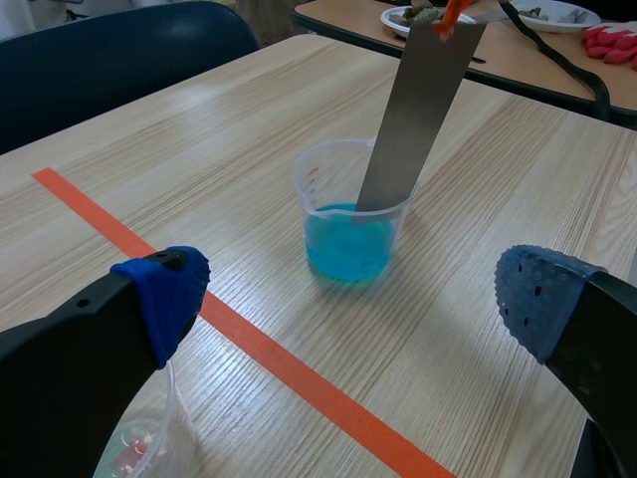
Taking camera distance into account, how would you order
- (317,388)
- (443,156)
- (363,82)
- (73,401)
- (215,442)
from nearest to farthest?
(73,401), (215,442), (317,388), (443,156), (363,82)

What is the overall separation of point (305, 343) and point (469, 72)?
1.873 ft

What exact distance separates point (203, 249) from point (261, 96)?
11.75 inches

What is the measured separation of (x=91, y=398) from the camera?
0.074m

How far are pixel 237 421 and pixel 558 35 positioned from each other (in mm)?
912

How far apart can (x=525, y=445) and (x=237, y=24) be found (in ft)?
2.314

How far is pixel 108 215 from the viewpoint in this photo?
37.5cm

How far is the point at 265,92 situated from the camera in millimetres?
562

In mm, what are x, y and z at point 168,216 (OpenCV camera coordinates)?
(-148, -29, 376)

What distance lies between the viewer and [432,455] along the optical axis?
23.5 centimetres

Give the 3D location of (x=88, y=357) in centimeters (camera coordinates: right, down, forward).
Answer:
(-4.4, 2.1, 7.3)

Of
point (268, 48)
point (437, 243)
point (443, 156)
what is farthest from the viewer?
point (268, 48)

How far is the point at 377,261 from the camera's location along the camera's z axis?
12.41 inches

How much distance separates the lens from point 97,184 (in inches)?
16.02

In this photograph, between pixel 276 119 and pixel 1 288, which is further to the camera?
pixel 276 119

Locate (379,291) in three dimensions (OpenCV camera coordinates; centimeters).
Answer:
(4.7, 3.6, 32.0)

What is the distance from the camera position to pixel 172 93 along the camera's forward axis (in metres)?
0.552

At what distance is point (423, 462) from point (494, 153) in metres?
0.365

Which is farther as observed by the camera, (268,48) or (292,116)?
(268,48)

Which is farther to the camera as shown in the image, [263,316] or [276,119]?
[276,119]

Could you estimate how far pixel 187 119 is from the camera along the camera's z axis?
50.2 centimetres

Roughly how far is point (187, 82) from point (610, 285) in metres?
0.617

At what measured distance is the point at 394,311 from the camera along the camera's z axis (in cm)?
30.7
